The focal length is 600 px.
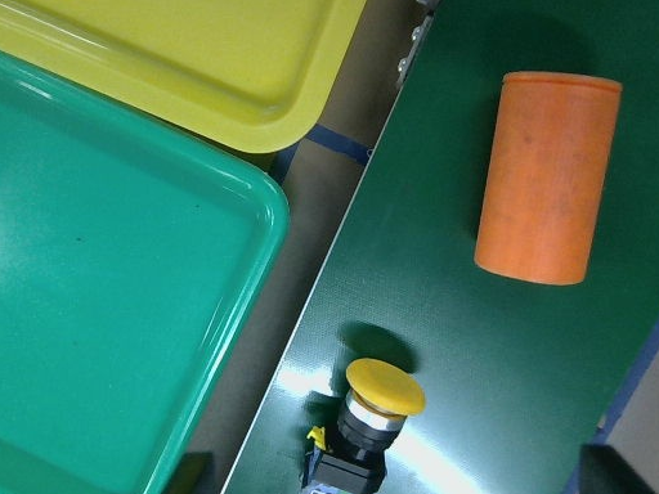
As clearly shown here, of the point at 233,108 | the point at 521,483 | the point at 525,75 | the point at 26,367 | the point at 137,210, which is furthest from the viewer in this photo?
the point at 26,367

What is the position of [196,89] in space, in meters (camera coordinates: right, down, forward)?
(-0.072, -0.085, 0.325)

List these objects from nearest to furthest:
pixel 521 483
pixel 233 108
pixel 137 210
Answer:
pixel 521 483 → pixel 233 108 → pixel 137 210

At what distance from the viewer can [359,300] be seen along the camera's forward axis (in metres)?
0.280

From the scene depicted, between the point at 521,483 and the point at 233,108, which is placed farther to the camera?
the point at 233,108

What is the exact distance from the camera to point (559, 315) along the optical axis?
272 millimetres

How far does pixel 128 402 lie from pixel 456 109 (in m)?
0.261

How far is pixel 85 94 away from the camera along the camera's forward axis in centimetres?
31.8

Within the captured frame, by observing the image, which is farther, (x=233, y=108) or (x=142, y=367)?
(x=142, y=367)

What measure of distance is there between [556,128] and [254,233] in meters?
0.177

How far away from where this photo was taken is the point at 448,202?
0.882ft

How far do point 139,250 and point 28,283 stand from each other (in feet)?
0.238

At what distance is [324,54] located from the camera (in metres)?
0.300

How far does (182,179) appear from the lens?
13.59 inches

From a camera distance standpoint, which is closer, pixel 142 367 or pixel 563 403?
pixel 563 403

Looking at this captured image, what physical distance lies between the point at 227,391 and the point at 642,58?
0.283 m

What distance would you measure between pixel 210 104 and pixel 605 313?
0.221 meters

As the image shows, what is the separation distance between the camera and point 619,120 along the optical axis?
0.840ft

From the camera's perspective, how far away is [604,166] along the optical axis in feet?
0.769

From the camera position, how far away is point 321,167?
1.113 ft

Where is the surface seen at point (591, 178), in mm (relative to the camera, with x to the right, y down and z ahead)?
(102, -27, 231)

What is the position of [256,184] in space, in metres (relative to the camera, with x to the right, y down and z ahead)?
(-0.038, -0.033, 0.318)

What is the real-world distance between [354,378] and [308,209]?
11.1 centimetres
